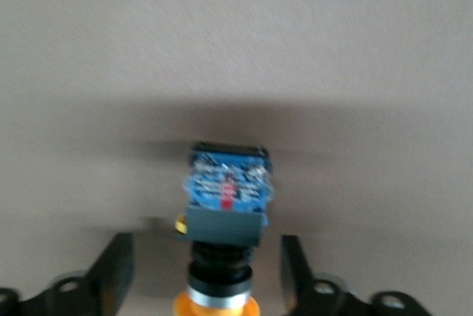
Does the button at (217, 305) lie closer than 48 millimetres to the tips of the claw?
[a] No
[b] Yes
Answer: b
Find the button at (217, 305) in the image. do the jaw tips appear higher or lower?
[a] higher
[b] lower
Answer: a
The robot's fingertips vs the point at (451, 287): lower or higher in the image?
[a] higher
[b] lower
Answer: a
